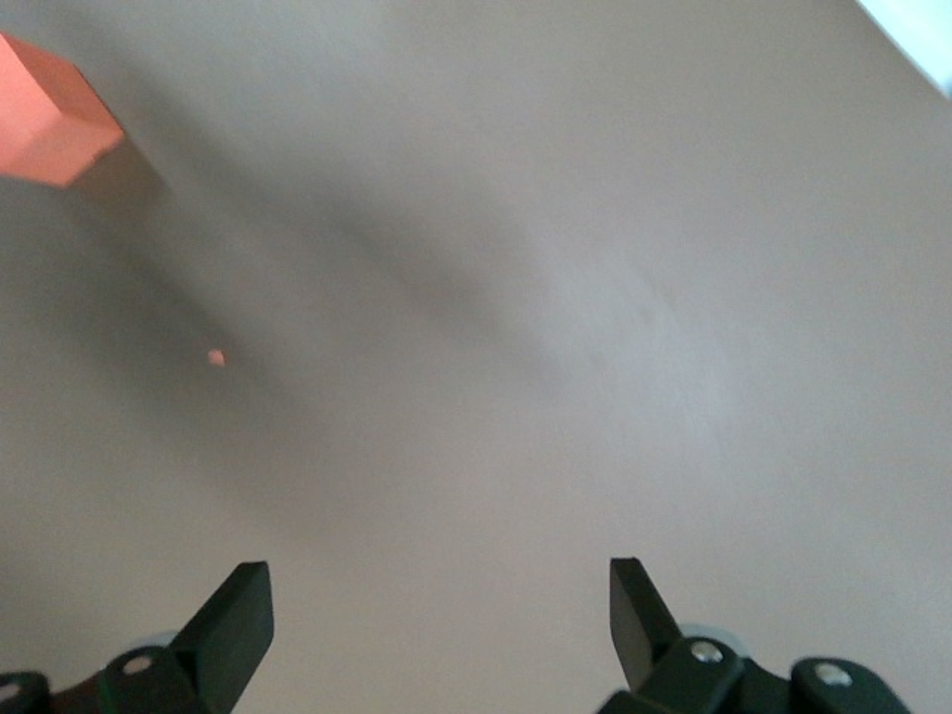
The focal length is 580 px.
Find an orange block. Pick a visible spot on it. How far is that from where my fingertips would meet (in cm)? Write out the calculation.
Where the fingertips would meet: pixel (441, 568), depth ≈ 16.4 cm
Orange block: pixel (54, 106), depth ≈ 35.4 cm
Ahead = object depth − fingertip depth = 35.4 − 16.4 = 19.0 cm
Right of the fingertips ≈ -25.3 cm
Down from the fingertips ≈ -21.7 cm
Straight-line distance = √(ahead² + right² + down²) = √(19.0² + (-25.3)² + (-21.7)²) = 38.4 cm
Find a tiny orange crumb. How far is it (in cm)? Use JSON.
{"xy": [217, 357], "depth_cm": 42.8}
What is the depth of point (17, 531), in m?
0.47
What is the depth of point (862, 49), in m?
0.36
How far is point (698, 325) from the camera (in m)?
0.40
